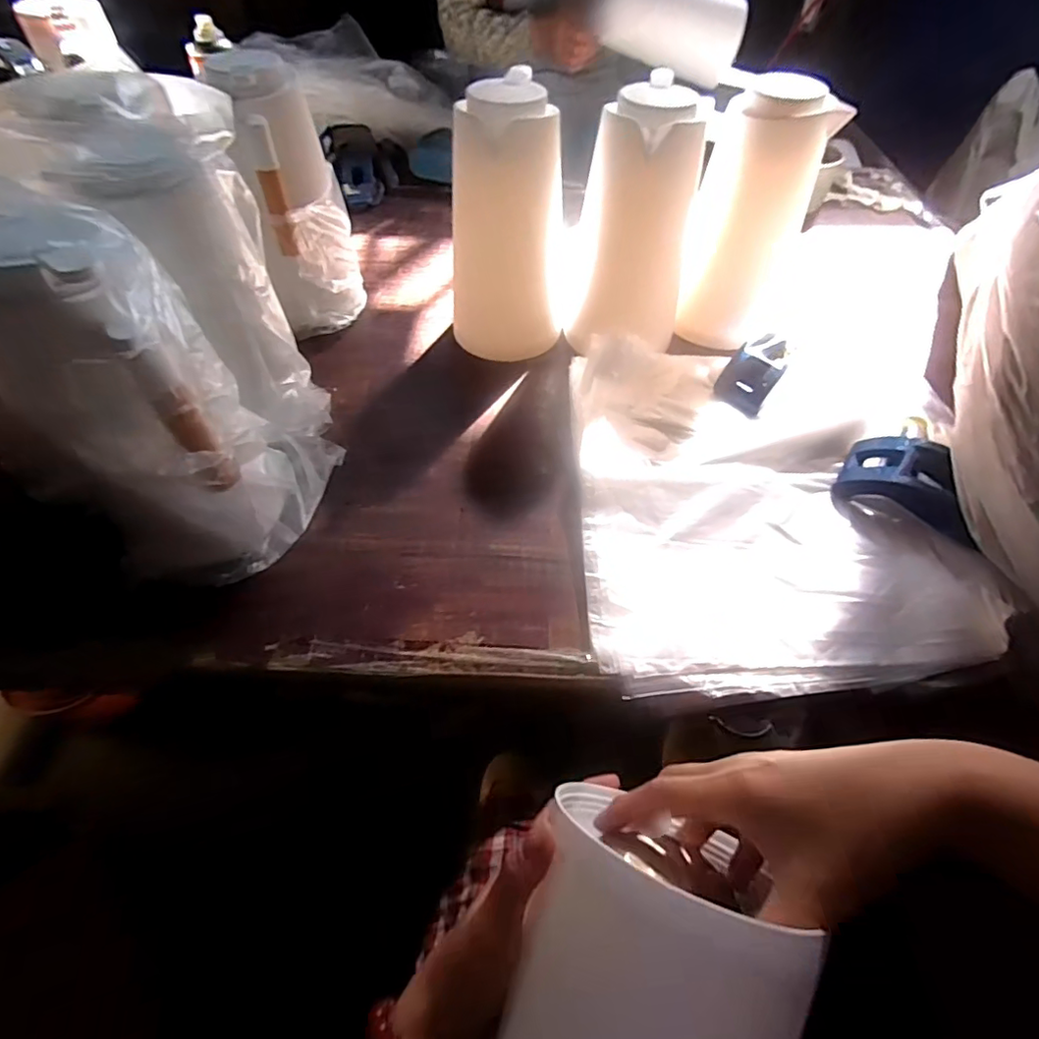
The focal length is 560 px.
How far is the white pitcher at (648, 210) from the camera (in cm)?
57.3
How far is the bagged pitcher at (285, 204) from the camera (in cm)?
60.7
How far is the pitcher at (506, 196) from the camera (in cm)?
59.8
